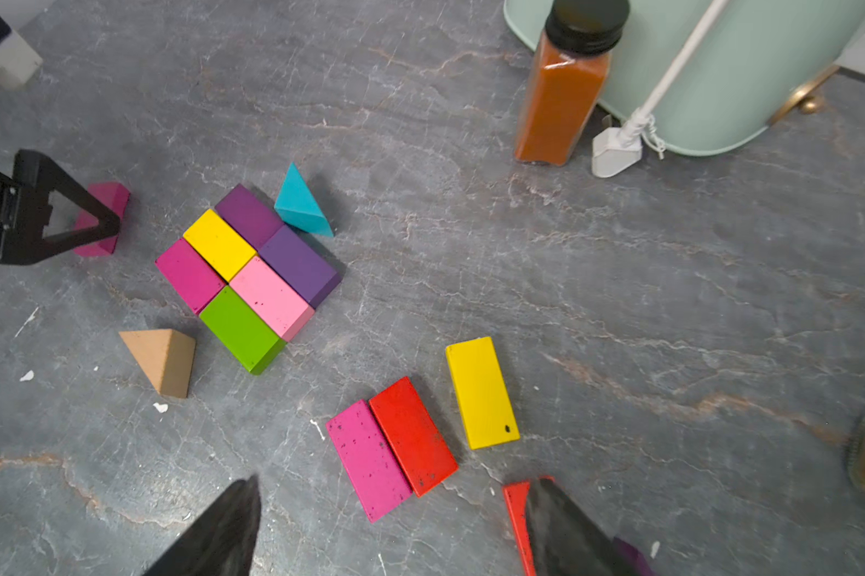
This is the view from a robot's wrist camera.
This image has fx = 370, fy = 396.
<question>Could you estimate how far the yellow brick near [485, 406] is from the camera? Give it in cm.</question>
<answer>22.7</answer>
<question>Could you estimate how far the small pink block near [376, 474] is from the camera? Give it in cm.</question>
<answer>21.9</answer>
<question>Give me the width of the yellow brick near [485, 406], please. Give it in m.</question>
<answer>0.031</answer>
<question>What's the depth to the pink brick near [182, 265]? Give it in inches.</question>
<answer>11.2</answer>
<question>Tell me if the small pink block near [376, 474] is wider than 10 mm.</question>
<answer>Yes.</answer>
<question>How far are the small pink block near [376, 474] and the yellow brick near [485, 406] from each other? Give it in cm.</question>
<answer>7.6</answer>
